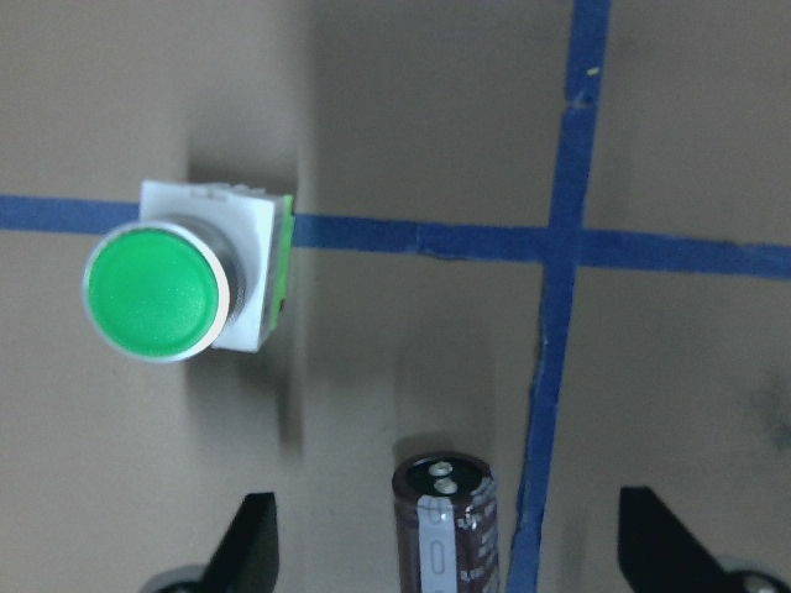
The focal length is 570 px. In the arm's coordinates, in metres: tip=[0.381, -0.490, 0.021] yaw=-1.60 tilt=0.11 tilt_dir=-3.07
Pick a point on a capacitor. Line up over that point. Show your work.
Capacitor: at (446, 503)
Where the gripper would land: (443, 503)
Gap right in the image ≈ 0.000 m
Gap up in the image ≈ 0.004 m
Image right, in the arm's axes = (cos(yaw), sin(yaw)) = (cos(-1.60), sin(-1.60)) = (-0.029, -1.000)
Image up, in the arm's axes = (-sin(yaw), cos(yaw)) = (1.000, -0.029)
Move = gap right * image right + gap up * image up = 0.000 * (-0.029, -1.000) + 0.004 * (1.000, -0.029) = (0.004, 0.000) m
Goal = tip + move = (0.381, -0.490) + (0.004, 0.000) = (0.385, -0.490) m
Distance to move = sqrt(0.004^2 + 0.000^2) = 0.004 m
Lined up before moving (within 0.02 m)? 0.004 < 0.02, so yes
